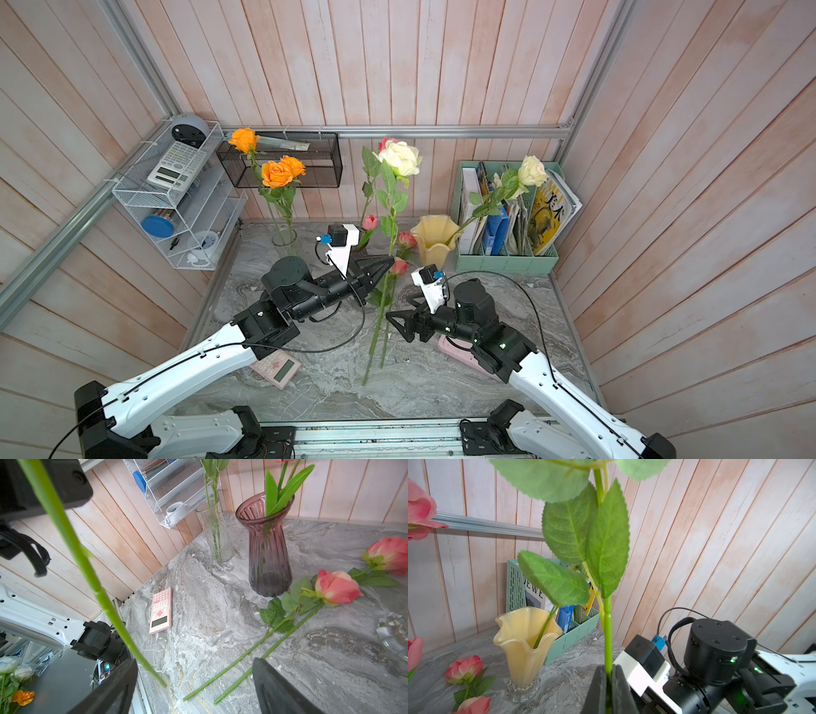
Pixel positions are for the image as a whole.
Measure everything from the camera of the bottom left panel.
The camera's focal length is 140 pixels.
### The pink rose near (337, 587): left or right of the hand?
Right, no doubt.

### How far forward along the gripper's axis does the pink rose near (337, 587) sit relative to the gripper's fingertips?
0.186 metres from the fingertips.

